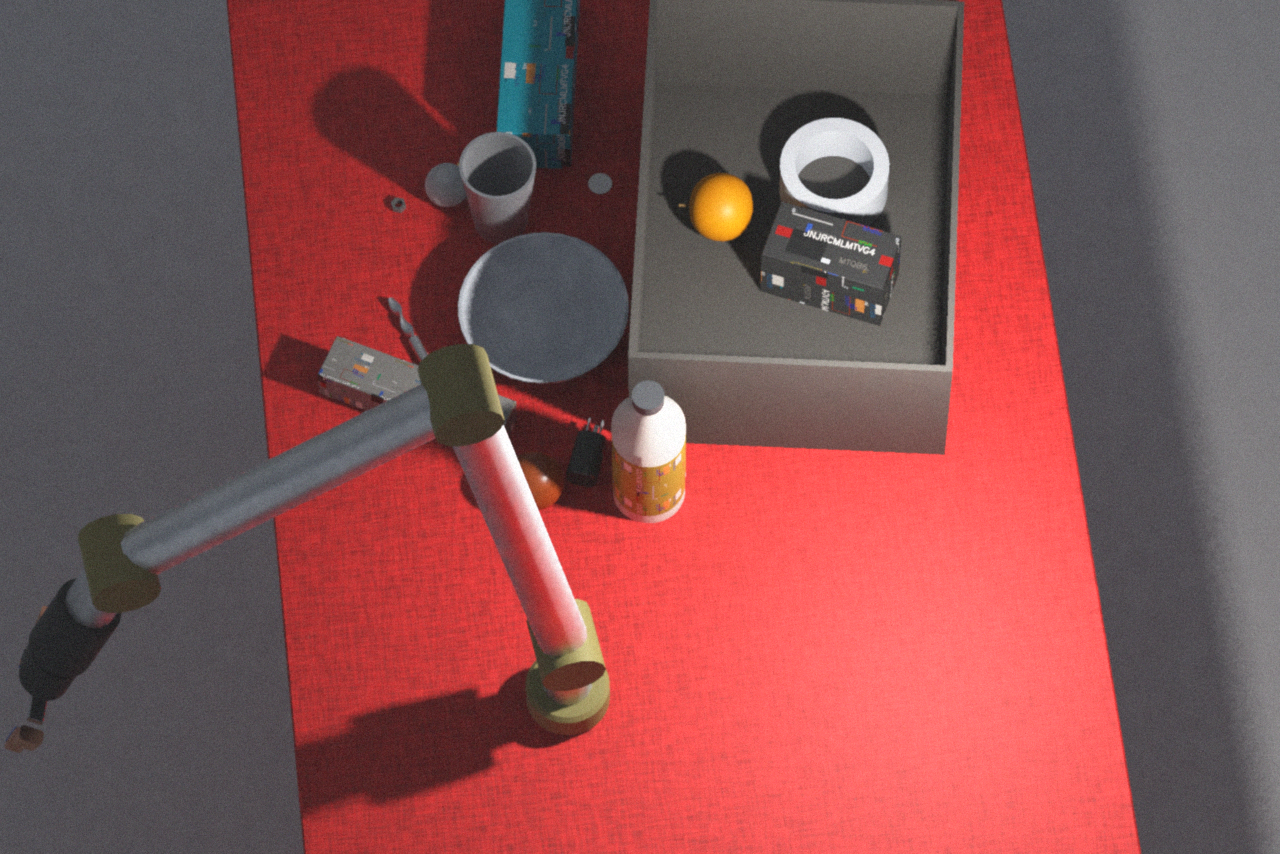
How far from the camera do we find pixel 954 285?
5.346 meters

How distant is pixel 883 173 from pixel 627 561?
0.464 metres

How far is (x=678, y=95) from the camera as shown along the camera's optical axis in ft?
18.485

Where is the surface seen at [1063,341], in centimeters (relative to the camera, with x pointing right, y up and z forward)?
(47.7, 9.6, 646.8)

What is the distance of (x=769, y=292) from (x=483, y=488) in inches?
28.69

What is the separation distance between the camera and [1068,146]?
6583 mm

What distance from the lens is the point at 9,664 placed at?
629.2 centimetres

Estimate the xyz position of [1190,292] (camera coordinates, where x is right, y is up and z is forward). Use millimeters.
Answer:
(623, 152, 6496)

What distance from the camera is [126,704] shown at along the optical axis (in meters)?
6.269

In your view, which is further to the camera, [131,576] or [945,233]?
[945,233]

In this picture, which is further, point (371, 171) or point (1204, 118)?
point (1204, 118)

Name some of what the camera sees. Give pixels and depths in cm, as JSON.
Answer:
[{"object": "cup", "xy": [498, 184], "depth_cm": 556.2}, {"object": "charger", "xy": [587, 456], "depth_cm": 542.5}]

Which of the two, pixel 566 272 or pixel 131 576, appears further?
pixel 566 272

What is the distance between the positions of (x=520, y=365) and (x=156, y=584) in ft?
2.347

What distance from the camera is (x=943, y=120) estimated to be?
562.0 cm

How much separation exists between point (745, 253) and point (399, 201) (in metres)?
0.341

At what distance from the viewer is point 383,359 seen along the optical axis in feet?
17.918

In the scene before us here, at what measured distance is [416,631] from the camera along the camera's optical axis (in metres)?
5.374
